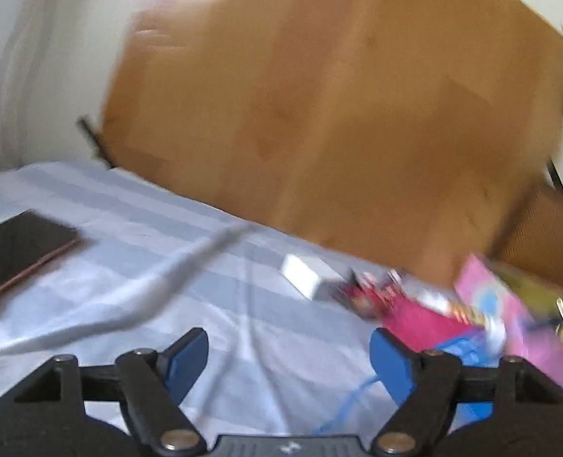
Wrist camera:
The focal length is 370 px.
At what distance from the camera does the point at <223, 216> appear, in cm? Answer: Around 53.2 cm.
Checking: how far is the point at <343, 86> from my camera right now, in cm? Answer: 50.8 cm from the camera.
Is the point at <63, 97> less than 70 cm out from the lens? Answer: Yes
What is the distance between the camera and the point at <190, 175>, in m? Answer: Roughly 0.561 m from the viewpoint.
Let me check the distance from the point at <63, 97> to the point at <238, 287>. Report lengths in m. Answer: ~0.473 m
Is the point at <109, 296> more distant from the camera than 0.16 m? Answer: Yes
